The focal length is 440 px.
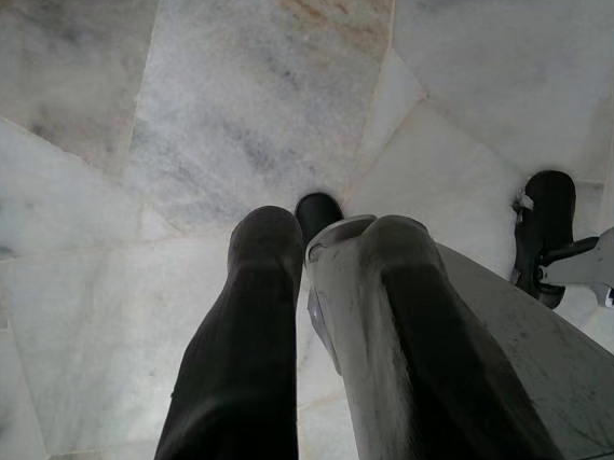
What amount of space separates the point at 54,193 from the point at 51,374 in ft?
0.90

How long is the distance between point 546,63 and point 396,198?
27.1cm

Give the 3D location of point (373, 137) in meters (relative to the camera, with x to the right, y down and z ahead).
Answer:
(0.092, -0.128, 0.605)

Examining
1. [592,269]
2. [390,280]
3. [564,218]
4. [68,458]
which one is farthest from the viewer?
[68,458]

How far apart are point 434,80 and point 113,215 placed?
0.48m

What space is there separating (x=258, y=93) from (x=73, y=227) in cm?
32.6

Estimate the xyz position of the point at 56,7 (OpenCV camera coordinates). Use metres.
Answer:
(-0.337, -0.301, 0.572)

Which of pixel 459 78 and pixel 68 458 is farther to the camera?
pixel 68 458

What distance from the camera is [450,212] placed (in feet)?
2.06

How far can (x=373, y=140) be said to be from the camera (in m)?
0.61

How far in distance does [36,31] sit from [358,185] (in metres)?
0.49

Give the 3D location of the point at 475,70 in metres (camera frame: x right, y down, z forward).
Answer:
(0.228, -0.216, 0.594)

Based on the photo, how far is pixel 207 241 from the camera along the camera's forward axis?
2.048 ft

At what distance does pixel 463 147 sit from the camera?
0.61 metres

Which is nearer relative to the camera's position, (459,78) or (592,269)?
(592,269)

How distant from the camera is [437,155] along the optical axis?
0.61 m

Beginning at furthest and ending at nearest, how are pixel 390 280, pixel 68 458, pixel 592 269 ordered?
1. pixel 68 458
2. pixel 592 269
3. pixel 390 280

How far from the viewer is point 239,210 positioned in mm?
618

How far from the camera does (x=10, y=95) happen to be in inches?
23.26

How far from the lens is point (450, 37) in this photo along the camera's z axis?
23.07 inches

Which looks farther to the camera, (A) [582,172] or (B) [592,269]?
(A) [582,172]

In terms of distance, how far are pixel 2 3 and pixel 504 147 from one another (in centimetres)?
71.2

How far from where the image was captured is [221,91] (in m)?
0.59
